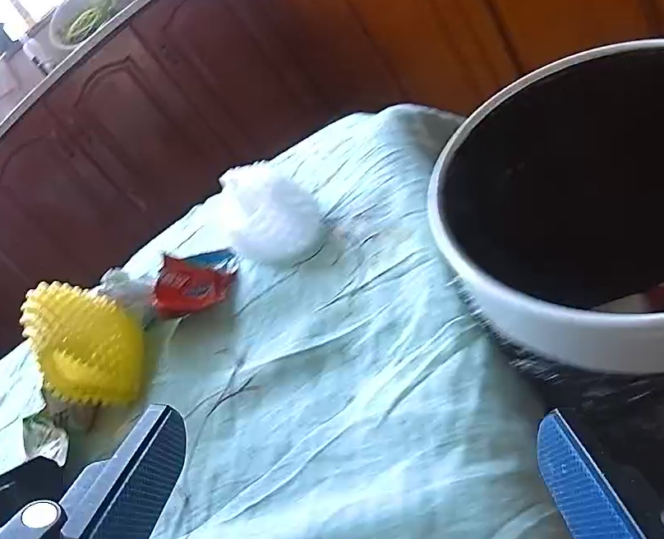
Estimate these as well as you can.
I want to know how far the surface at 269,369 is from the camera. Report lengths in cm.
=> 26 cm
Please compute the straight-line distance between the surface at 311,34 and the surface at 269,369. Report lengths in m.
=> 1.27 m
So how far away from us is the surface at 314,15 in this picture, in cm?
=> 119 cm
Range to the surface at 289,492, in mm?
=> 200 mm
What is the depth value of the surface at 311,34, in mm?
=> 1315 mm
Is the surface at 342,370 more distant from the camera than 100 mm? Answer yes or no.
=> Yes
